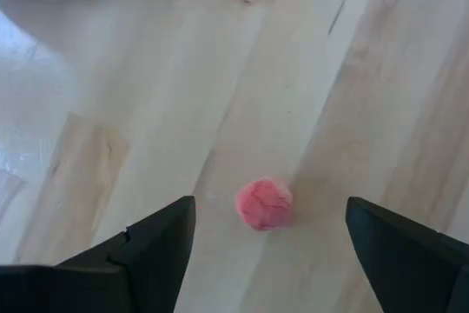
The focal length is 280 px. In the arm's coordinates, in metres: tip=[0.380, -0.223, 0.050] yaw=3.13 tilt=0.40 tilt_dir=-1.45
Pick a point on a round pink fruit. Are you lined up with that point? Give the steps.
Round pink fruit: at (264, 203)
Where the gripper would land: (270, 200)
Offset right in the image ≈ -0.003 m
Offset up in the image ≈ -0.001 m
Image right, in the arm's axes = (cos(yaw), sin(yaw)) = (cos(3.13), sin(3.13)) = (-1.000, 0.012)
Image up, in the arm's axes = (-sin(yaw), cos(yaw)) = (-0.012, -1.000)
Move = offset right × image right + offset up × image up = -0.003 × (-1.000, 0.012) + (-0.001) × (-0.012, -1.000) = (0.003, 0.001) m
Target = tip + move = (0.380, -0.223) + (0.003, 0.001) = (0.383, -0.222) m
Length of the move = √(0.003² + 0.001²) = 0.003 m
Lined up (within 0.02 m)? 0.003 < 0.02, so yes
